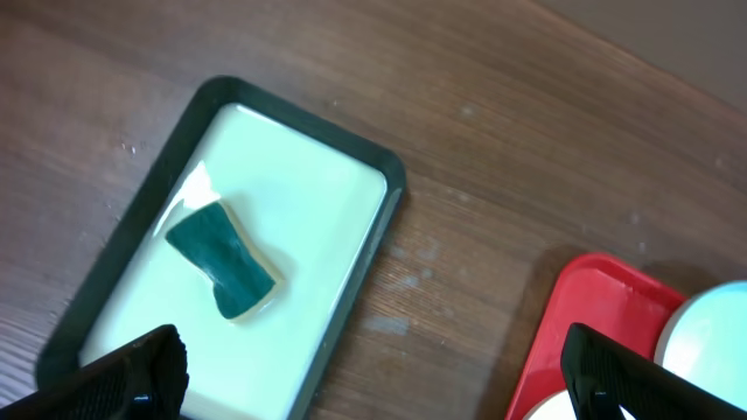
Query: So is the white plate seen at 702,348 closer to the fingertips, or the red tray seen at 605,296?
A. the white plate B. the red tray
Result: B
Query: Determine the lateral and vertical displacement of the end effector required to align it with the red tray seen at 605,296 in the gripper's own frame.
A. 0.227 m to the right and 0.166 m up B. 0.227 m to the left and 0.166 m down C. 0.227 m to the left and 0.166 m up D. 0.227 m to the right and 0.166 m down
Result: D
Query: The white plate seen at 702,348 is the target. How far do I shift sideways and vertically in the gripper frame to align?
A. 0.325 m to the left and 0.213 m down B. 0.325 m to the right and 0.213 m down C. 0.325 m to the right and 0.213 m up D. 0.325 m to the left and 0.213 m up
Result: B
